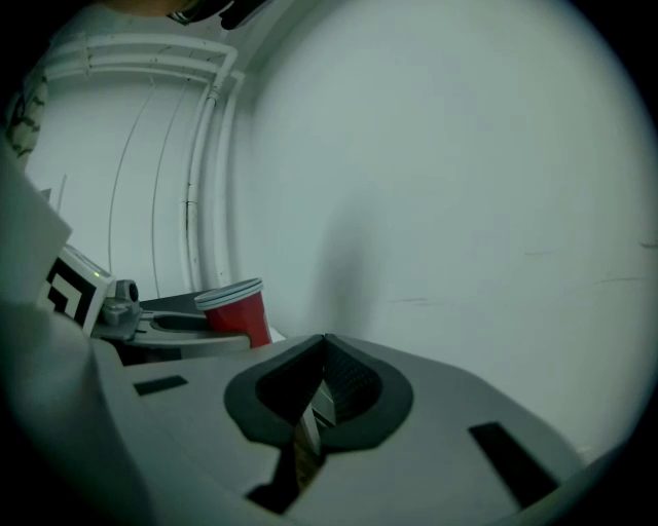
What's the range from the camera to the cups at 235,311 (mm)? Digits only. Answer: 130
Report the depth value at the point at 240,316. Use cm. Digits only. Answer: 13.2
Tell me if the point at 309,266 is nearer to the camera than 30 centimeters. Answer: no
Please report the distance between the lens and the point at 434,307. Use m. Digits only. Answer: 0.328
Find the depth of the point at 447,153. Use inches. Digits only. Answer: 10.3
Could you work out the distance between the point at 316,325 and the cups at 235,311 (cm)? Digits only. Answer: 58.2
